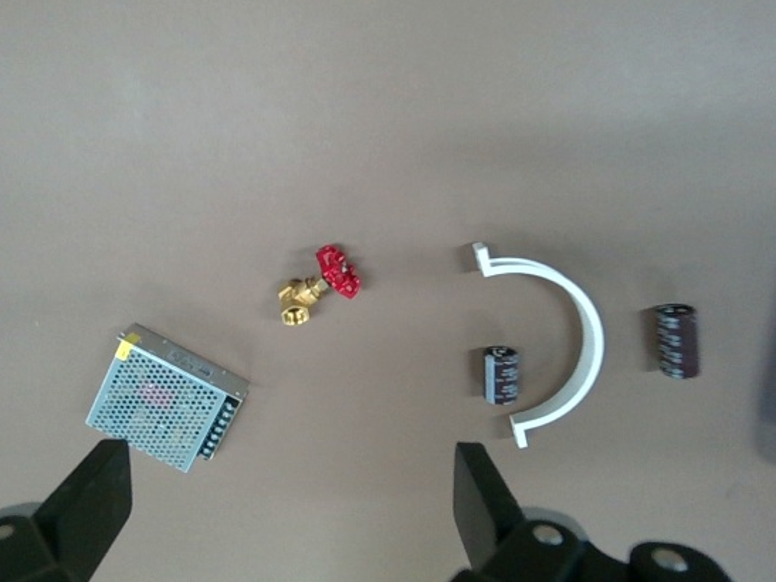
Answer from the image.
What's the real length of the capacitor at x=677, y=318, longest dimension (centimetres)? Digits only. 6.6
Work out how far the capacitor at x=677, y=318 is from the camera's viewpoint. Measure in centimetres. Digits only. 47.6
